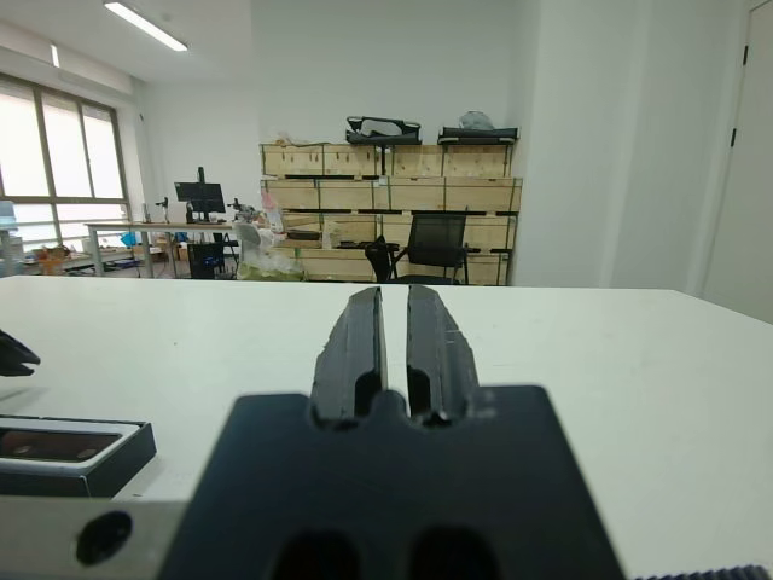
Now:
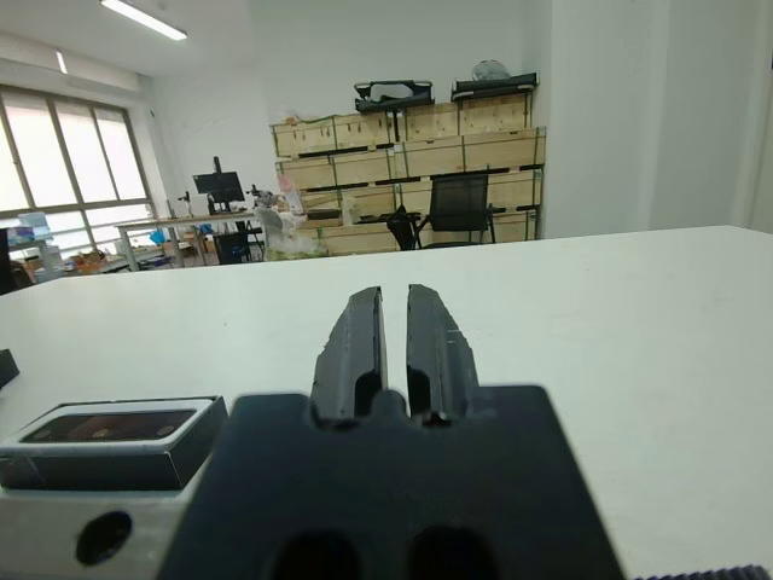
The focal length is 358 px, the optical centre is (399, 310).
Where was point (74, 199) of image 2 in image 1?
[46, 192]
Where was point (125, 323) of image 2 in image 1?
[72, 332]
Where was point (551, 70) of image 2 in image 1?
[531, 129]
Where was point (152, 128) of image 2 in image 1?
[139, 131]
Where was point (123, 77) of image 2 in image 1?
[117, 79]
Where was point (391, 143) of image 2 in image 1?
[377, 175]
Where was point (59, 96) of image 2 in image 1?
[47, 88]
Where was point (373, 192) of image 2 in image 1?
[355, 219]
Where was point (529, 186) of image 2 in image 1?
[503, 231]
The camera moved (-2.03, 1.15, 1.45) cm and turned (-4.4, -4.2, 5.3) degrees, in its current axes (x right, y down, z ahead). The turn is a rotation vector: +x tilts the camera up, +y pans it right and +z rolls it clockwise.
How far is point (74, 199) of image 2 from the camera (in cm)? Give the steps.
Match in image 1: (46, 192)
Lens distortion: too large to triangulate
Estimated depth ≈ 390.3 cm
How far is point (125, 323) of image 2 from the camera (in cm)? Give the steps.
Match in image 1: (72, 332)
Lens distortion: small
With the camera's turn undone = (72, 332) rotated by (4.4, 4.2, -5.3) degrees = (120, 331)
Disparity in y = 331 - 323 = 8 px, too small to triangulate
Estimated depth ≈ 44.0 cm
